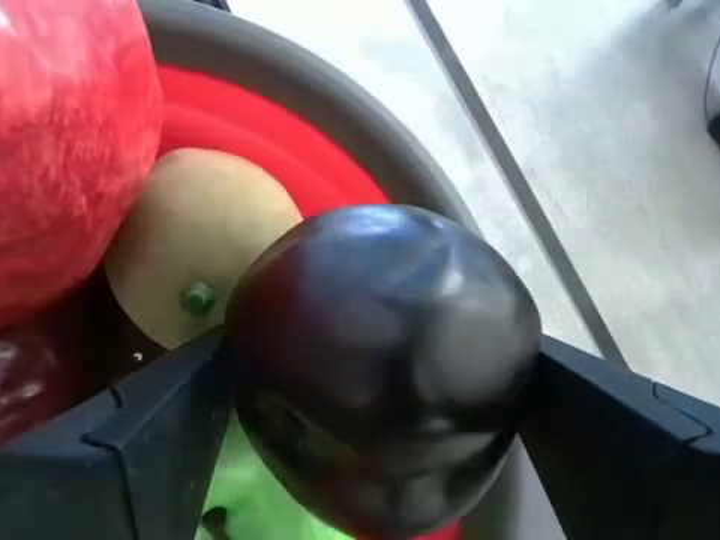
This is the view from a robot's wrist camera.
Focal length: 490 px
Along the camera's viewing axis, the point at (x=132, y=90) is eight centimetres out.
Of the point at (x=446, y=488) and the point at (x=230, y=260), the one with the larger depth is the point at (x=230, y=260).
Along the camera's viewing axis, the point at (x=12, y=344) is ten centimetres out.
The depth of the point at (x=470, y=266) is eight centimetres.
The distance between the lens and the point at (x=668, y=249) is one hundred eighty centimetres.
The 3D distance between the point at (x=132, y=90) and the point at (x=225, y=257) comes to four centimetres.
